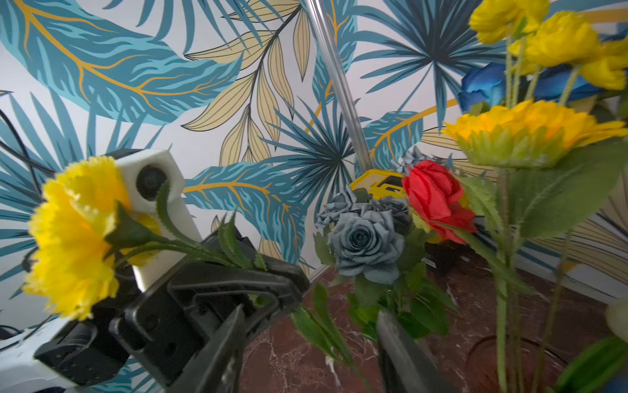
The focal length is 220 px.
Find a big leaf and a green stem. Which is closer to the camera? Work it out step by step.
Big leaf: at (116, 71), depth ≈ 47.0 cm
Green stem: at (566, 94), depth ≈ 17.6 cm
Depths: 17.6 < 47.0
Answer: green stem
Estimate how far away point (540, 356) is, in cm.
23.6
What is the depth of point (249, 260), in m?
0.137
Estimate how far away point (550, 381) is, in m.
0.228
